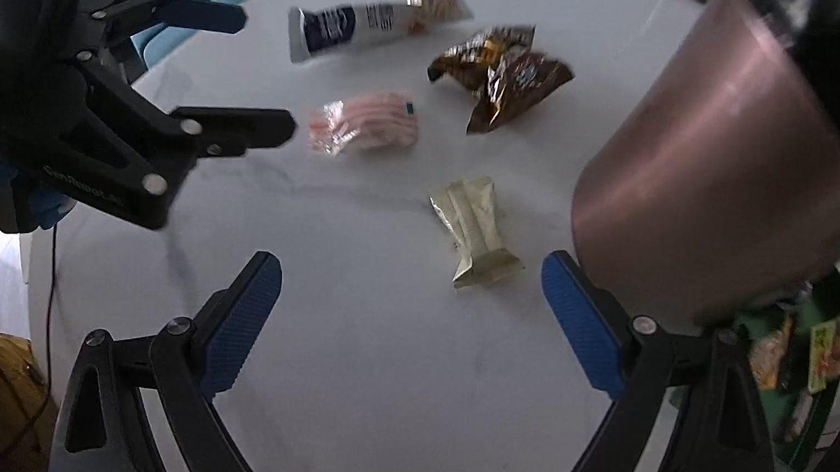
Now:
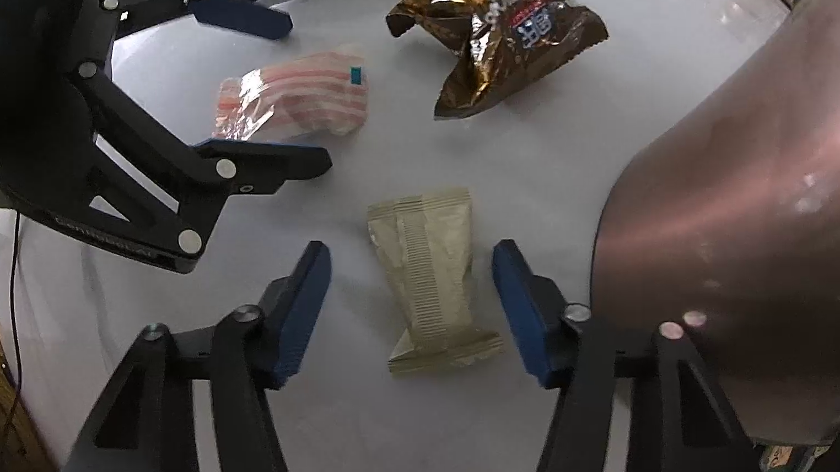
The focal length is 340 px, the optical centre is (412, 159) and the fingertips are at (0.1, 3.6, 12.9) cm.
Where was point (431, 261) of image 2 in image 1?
[474, 217]
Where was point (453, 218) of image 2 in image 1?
[484, 193]
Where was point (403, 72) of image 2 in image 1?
[437, 105]
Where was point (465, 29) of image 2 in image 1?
[481, 77]
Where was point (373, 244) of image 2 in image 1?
[436, 210]
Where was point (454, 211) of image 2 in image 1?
[484, 189]
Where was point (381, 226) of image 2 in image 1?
[439, 199]
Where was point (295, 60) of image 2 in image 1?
[365, 96]
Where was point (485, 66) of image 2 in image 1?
[498, 101]
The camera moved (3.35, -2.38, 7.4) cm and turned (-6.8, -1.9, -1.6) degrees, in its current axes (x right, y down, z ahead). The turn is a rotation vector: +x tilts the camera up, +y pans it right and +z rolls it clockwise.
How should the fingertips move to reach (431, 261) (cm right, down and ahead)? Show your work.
Same point in image 1: (474, 217)
Lens distortion: small
Corrected for the turn = (474, 217) rotated by (6.8, 1.9, 1.6) degrees = (484, 178)
Disparity in y = 178 − 261 = -83 px
Pixels from centre = 178 − 159 = 19 px
Depth = (focal length × move down − pixels from centre × move ahead) / disparity = (340 × (-2.38) − 19 × 7.4) / (-83) = (-809.2 − 140.6) / (-83) = -949.8 / (-83) = 11.4 cm
Right of the camera ≈ 0.7 cm
Down from the camera ≈ 3.6 cm
From the fingertips = (right, down, depth) − fingertips = (0.7, 3.6, 11.4) − (0.1, 3.6, 12.9) = (0.6, 0.0, -1.5) cm
Between the fingers? yes
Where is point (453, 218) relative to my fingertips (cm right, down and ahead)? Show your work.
Same point in image 1: (484, 193)
Lens distortion: small
Corrected for the turn = (484, 193) rotated by (6.8, 1.9, 1.6) degrees = (495, 155)
Disparity in y = 155 − 218 = -63 px
Pixels from centre = 155 − 159 = -4 px
Depth = (focal length × move down − pixels from centre × move ahead) / disparity = (340 × (-2.38) − (-4) × 7.4) / (-63) = (-809.2 − (-29.6)) / (-63) = -779.6 / (-63) = 12.4 cm
Right of the camera = (x − centre x) × depth / focal length = (453 − 412) × 12.4 / 340 = 1.5 cm
Down from the camera = (y − centre y) × depth / focal length = (218 − 159) × 12.4 / 340 = 2.2 cm
From the fingertips = (right, down, depth) − fingertips = (1.5, 2.2, 12.4) − (0.1, 3.6, 12.9) = (1.4, -1.4, -0.5) cm
Between the fingers? maybe
